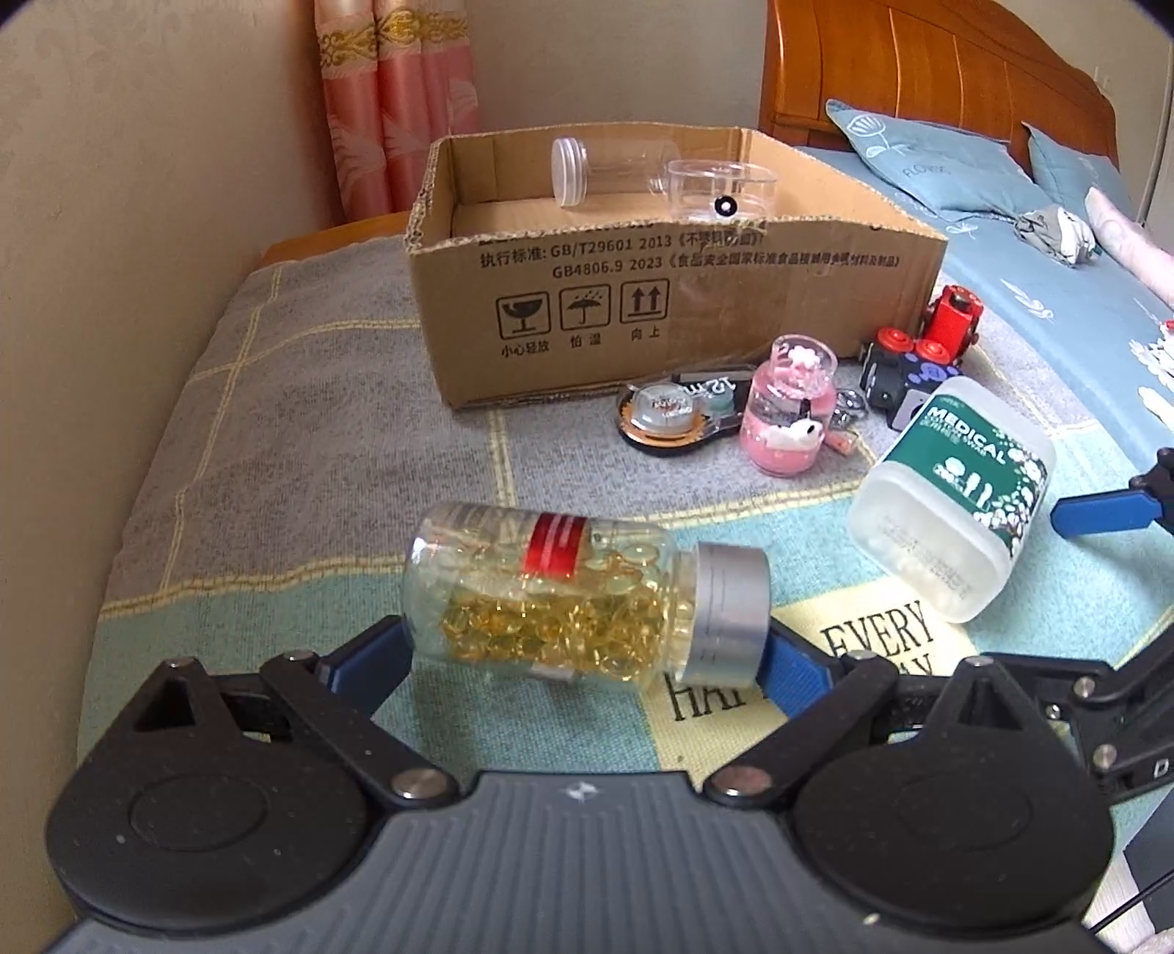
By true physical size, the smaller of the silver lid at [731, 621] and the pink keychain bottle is the silver lid.
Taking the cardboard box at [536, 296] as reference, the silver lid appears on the right side in the photo.
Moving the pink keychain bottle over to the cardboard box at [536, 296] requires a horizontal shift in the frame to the left.
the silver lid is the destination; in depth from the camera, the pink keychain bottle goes closer
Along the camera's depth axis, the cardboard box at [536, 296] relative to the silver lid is farther.
